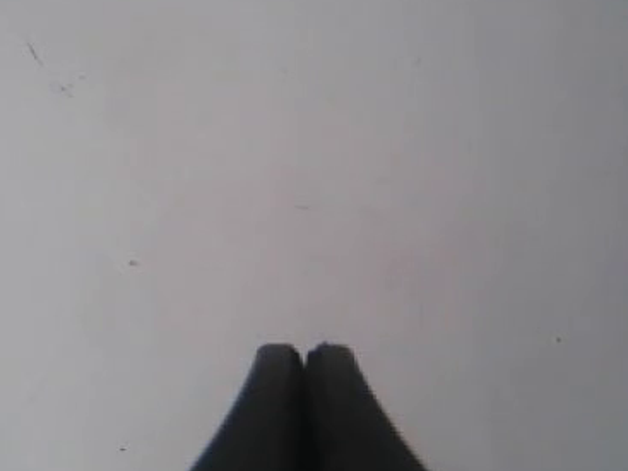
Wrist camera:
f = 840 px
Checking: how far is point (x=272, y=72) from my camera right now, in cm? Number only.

28.1

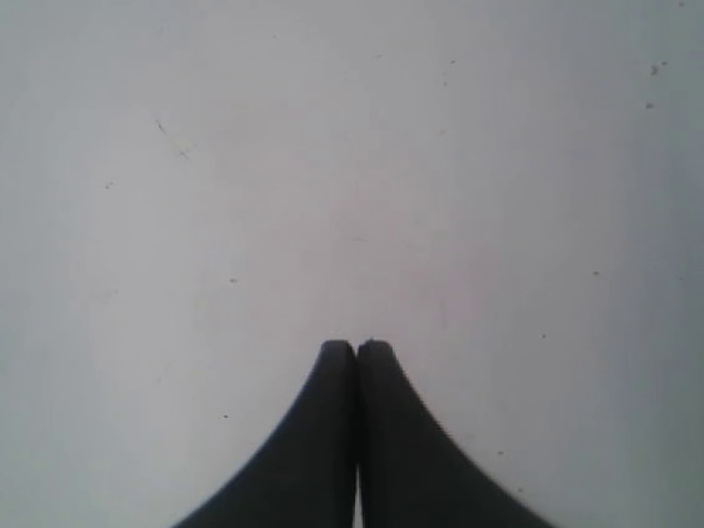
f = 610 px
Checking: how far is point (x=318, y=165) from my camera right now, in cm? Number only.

28.1

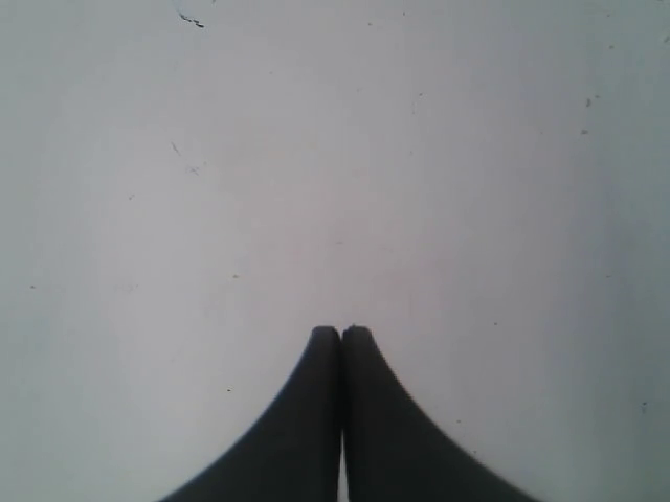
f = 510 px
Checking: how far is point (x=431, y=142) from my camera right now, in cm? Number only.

28.6

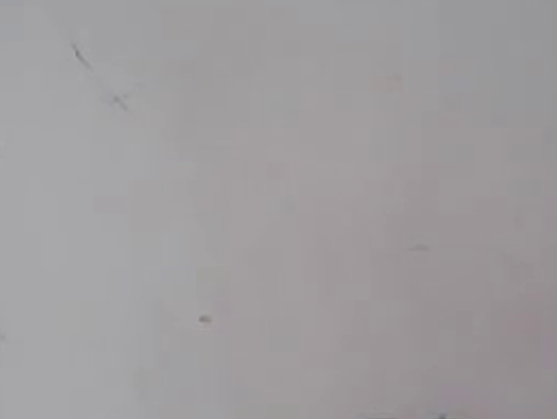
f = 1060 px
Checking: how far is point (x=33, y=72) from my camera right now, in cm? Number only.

29.2

